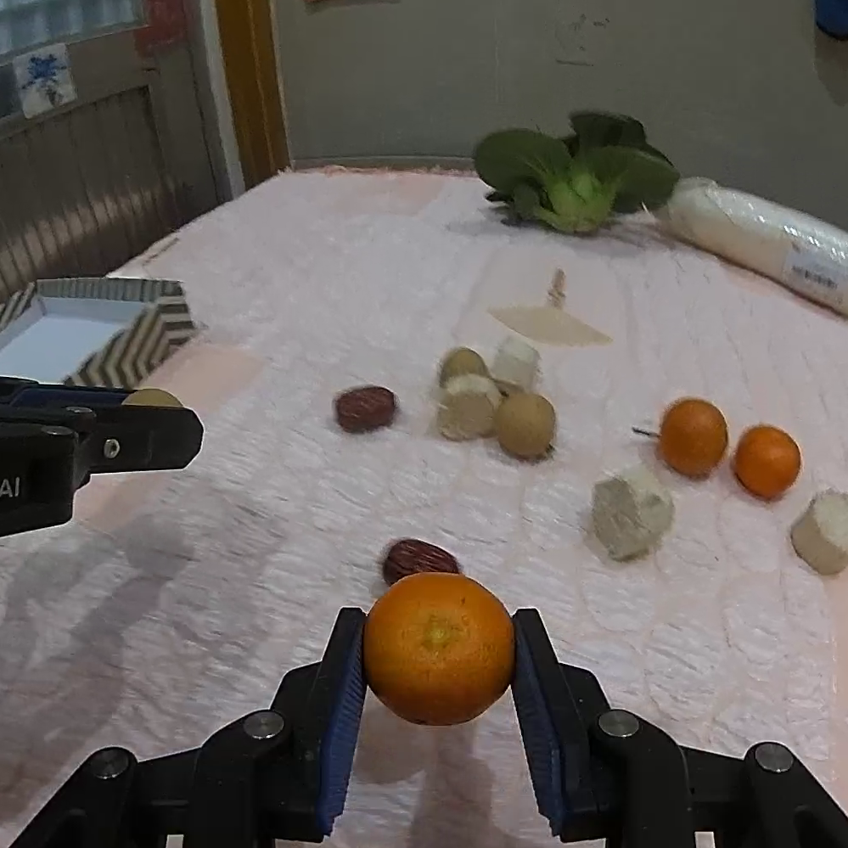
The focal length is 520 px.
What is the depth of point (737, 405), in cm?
24.5
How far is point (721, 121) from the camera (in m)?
0.480
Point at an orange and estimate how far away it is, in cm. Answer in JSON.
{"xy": [435, 638], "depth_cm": 10.3}
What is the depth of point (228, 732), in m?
0.072
